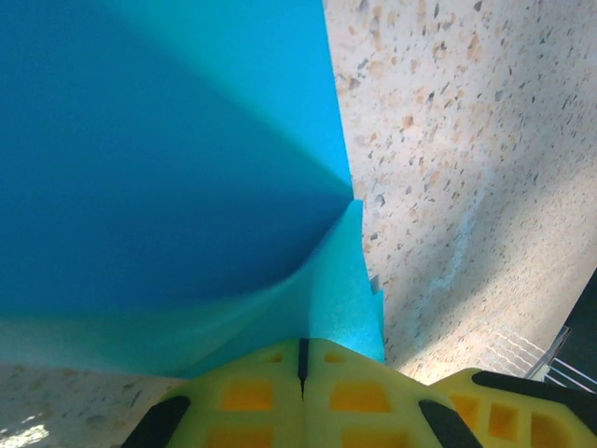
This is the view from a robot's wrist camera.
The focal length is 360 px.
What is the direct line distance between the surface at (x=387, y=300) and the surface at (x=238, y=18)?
approximately 9.3 cm
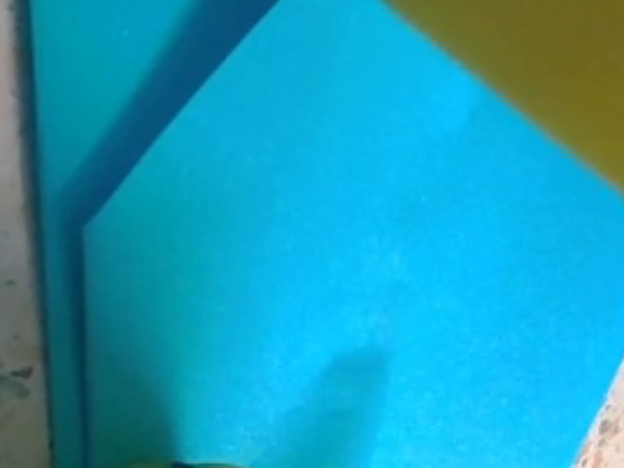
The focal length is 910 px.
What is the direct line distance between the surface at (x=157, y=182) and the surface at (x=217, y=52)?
approximately 1.3 cm
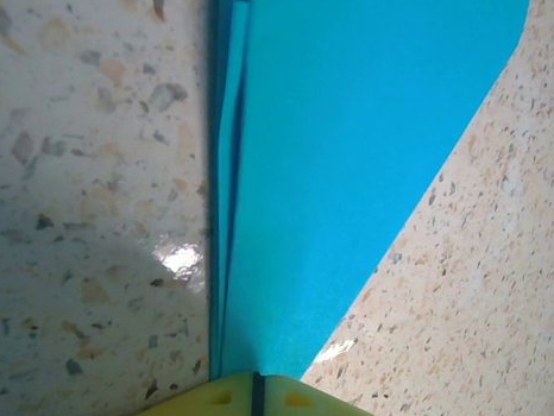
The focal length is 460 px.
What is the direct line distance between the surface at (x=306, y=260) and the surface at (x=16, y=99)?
approximately 5.9 cm
